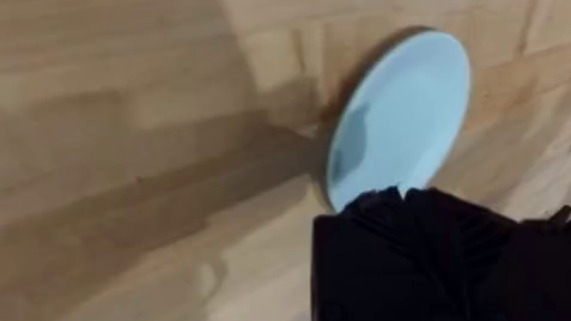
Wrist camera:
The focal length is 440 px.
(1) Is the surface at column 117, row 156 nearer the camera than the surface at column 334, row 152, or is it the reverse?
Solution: The surface at column 117, row 156
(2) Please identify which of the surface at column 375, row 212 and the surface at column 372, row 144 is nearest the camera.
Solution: The surface at column 375, row 212
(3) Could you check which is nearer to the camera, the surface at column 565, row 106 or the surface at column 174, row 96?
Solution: The surface at column 174, row 96
